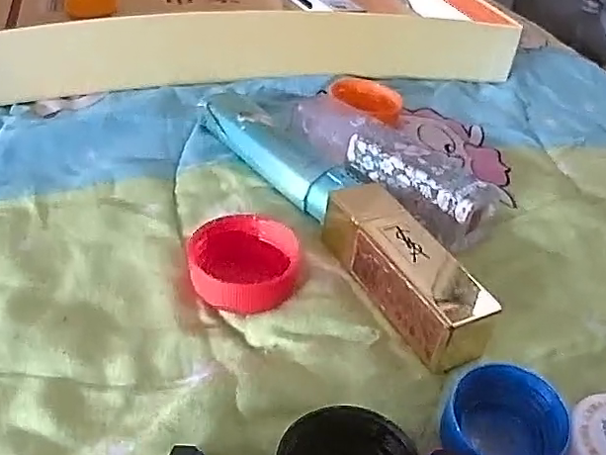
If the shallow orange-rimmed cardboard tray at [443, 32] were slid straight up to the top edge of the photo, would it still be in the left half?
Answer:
no
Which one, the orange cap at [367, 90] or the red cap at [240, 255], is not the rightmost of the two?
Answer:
the red cap
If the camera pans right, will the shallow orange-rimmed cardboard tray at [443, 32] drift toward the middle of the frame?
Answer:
yes
